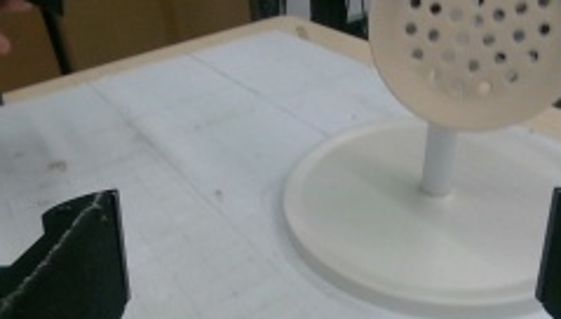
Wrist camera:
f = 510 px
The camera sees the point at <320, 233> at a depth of 31.3 centimeters.
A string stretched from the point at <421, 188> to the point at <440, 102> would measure 10.8 centimeters.
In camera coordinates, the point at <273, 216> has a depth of 34.9 centimeters.
